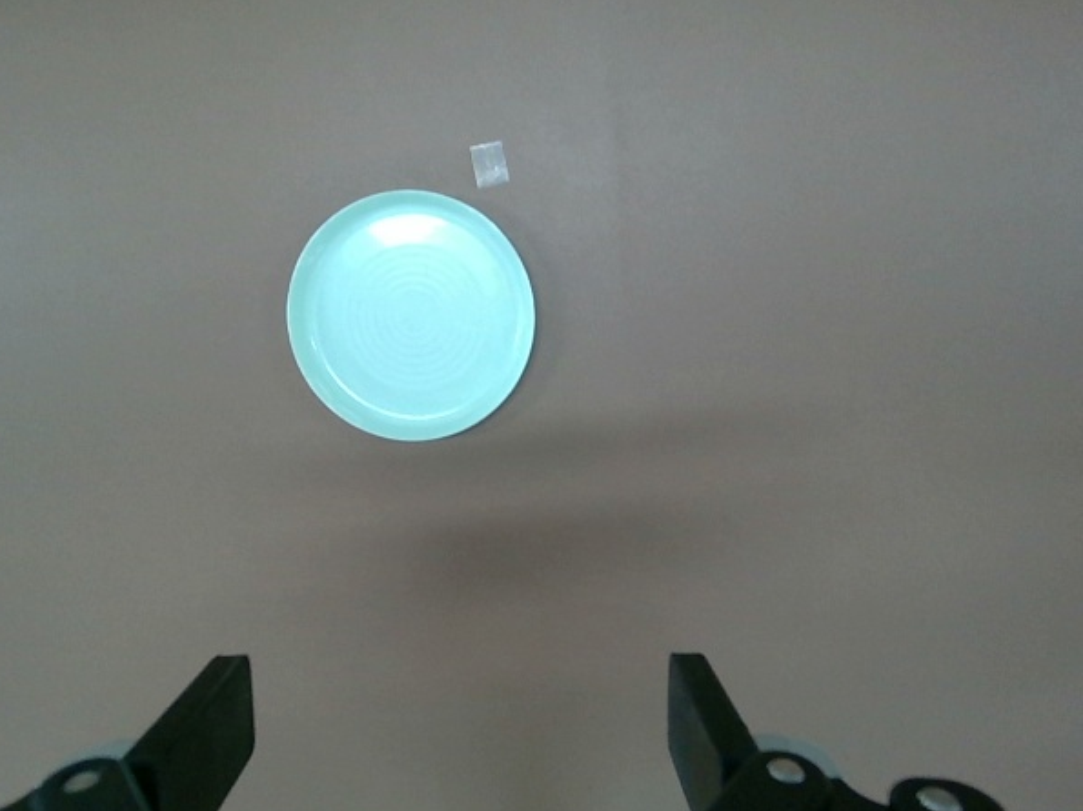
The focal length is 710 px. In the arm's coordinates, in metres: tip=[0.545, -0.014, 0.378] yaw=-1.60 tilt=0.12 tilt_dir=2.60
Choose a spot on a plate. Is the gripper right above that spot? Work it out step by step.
Plate: at (410, 300)
Spot straight below the gripper: (521, 390)
Gap right in the picture ≈ -0.081 m
Gap up in the picture ≈ 0.069 m
Picture right, in the arm's axes = (cos(yaw), sin(yaw)) = (cos(-1.60), sin(-1.60)) = (-0.029, -1.000)
Picture up, in the arm's axes = (-sin(yaw), cos(yaw)) = (1.000, -0.029)
Move = gap right × picture right + gap up × picture up = -0.081 × (-0.029, -1.000) + 0.069 × (1.000, -0.029) = (0.071, 0.079) m
Target = tip + move = (0.545, -0.014) + (0.071, 0.079) = (0.616, 0.065) m
Distance to move = √(0.071² + 0.079²) = 0.106 m
Lined up (within 0.02 m)? 0.106 ≥ 0.02, so no
